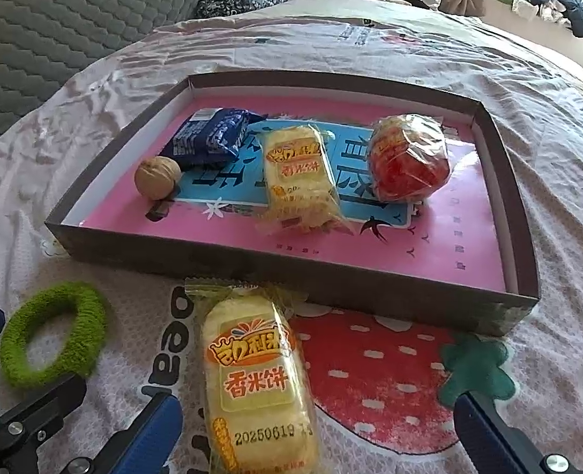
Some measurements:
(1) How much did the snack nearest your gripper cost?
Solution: Can't tell from a photo.
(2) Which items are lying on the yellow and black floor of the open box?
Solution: The floor of the box is pink and blue, not yellow and black, and it holds a few wrapped items and a small brown ball.
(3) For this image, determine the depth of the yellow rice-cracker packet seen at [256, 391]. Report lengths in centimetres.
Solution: 10.7 cm.
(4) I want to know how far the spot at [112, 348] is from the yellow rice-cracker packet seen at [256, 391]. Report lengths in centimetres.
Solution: 9.6 cm.
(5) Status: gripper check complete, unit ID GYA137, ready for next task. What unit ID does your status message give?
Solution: The unit ID in the status message is GYA137.
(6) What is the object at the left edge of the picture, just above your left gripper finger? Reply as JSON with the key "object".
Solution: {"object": "fuzzy green ring"}
